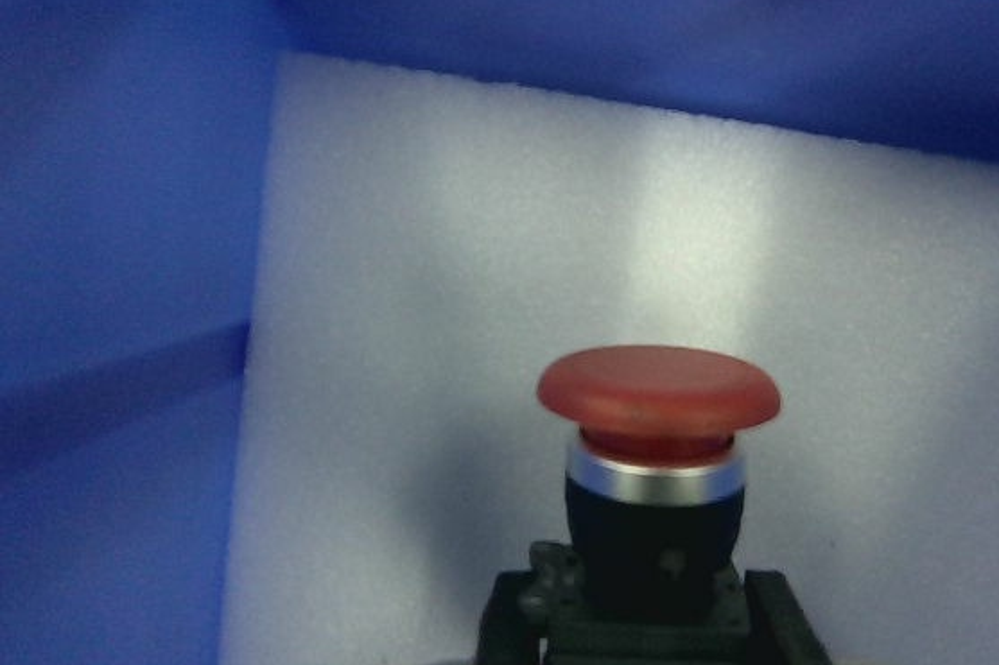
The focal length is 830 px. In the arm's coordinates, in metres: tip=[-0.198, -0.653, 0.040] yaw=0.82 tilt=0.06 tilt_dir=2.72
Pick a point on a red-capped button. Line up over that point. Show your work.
Red-capped button: at (651, 404)
Where the gripper would land: (638, 622)
Error right in the picture ≈ 0.002 m
Error up in the picture ≈ 0.047 m
Picture right, in the arm's axes = (cos(yaw), sin(yaw)) = (cos(0.82), sin(0.82)) = (0.682, 0.731)
Picture up, in the arm's axes = (-sin(yaw), cos(yaw)) = (-0.731, 0.682)
Move = error right × picture right + error up × picture up = 0.002 × (0.682, 0.731) + 0.047 × (-0.731, 0.682) = (-0.033, 0.034) m
Target = tip + move = (-0.198, -0.653) + (-0.033, 0.034) = (-0.231, -0.619) m
Length of the move = √((-0.033)² + 0.034²) = 0.047 m
Lined up before the move (within 0.02 m)? 0.047 ≥ 0.02, so no
